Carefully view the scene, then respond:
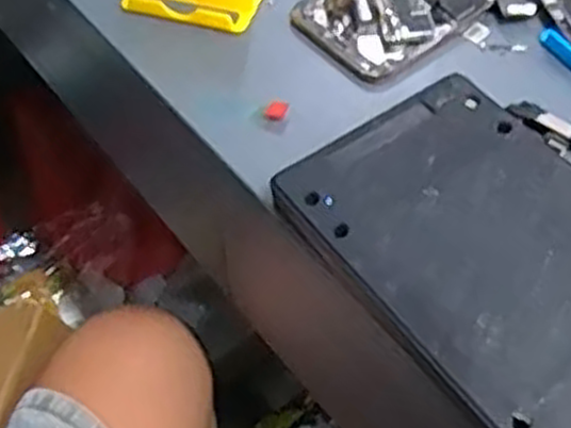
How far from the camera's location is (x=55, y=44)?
0.99 metres

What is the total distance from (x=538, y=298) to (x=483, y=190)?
0.175 feet

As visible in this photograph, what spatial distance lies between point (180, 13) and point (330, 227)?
0.16 metres

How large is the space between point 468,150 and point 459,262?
5.8 centimetres

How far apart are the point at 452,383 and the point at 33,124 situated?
828mm

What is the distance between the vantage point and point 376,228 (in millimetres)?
345

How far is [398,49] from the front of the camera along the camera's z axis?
0.42 meters

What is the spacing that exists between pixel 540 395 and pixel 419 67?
7.03 inches

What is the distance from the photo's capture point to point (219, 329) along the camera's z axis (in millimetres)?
983

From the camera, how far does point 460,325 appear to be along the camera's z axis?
12.49 inches

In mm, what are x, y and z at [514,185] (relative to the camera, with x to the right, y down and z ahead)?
(96, -12, 355)

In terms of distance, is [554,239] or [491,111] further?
[491,111]

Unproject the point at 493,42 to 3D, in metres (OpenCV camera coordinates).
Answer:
(0.106, -0.088, 0.425)

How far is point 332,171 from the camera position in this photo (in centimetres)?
36.2

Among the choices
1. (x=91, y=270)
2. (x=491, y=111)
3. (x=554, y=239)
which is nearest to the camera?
(x=554, y=239)

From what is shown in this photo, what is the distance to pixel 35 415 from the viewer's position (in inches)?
21.62

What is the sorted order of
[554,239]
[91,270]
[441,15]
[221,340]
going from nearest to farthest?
[554,239] → [441,15] → [221,340] → [91,270]

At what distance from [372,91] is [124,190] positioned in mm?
690

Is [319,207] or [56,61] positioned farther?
[56,61]

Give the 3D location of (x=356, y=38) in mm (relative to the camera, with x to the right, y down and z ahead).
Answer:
(36, -90, 429)

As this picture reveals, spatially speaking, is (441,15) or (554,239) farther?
(441,15)

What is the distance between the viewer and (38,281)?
1.07 meters

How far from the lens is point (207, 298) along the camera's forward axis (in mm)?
1010
